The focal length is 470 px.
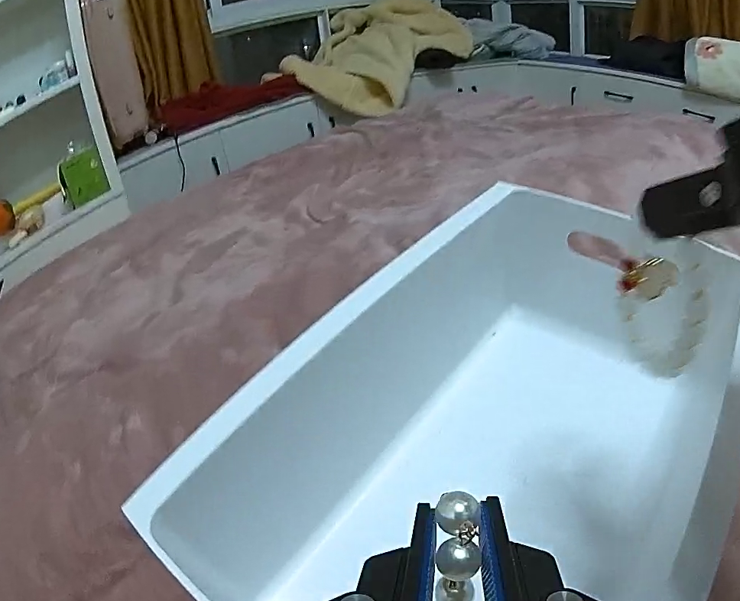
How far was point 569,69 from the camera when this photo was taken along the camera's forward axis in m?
1.77

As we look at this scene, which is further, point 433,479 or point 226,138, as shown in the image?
point 226,138

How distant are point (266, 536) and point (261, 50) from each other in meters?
2.24

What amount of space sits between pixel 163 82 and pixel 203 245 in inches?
49.08

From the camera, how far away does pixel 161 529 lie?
14.6cm

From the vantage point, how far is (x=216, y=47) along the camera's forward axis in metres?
1.82

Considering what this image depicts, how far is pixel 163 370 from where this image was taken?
1.112 ft

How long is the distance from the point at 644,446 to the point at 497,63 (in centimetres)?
210.4

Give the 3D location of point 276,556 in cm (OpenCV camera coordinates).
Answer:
(-5.1, 12.3, 20.6)

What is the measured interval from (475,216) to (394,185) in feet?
1.40

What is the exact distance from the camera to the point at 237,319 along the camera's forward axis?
36.9 centimetres

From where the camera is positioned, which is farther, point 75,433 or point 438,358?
point 75,433

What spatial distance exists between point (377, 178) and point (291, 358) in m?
0.56

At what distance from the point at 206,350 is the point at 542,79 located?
209.2cm

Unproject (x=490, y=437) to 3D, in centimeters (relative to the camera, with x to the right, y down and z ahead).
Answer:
(7.1, 8.0, 26.2)

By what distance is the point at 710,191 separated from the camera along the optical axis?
104mm

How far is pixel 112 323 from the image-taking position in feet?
1.78

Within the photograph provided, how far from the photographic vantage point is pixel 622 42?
162.5cm

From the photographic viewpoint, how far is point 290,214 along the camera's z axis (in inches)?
26.24

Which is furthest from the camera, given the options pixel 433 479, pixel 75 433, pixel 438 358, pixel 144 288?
pixel 144 288

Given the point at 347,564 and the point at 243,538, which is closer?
the point at 243,538

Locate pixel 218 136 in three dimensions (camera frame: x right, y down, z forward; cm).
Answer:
(-49.5, -53.8, 139.6)

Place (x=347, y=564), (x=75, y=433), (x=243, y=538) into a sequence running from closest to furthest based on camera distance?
(x=243, y=538), (x=347, y=564), (x=75, y=433)
